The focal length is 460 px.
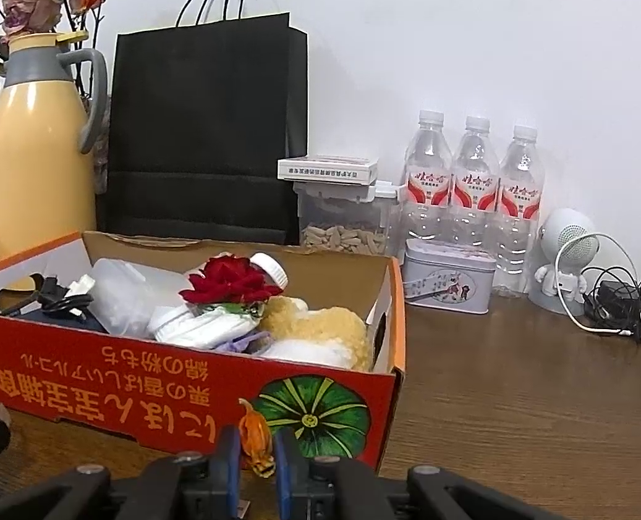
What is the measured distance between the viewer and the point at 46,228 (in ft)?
1.50

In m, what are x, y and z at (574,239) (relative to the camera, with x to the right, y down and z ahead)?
(0.324, -0.036, 0.522)

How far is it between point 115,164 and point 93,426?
1.447 feet

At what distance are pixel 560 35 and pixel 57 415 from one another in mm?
726

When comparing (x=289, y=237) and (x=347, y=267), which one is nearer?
(x=347, y=267)

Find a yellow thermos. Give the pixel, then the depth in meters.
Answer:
[40,161], 0.440 meters

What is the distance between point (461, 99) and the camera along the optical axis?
58.8cm

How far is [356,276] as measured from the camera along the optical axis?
1.387 feet

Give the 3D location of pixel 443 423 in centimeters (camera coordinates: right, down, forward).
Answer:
(8.5, 10.7, 28.7)

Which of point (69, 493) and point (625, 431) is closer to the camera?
point (69, 493)

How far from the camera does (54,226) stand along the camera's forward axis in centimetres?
46.6

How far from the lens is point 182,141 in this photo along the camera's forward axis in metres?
0.56

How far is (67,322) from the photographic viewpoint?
0.28m

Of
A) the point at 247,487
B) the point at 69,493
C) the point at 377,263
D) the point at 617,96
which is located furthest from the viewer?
the point at 617,96

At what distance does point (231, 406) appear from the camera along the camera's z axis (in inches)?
8.30

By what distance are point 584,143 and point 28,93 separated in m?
0.72

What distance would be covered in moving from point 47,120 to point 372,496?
0.52m

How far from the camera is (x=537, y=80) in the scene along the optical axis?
560 mm
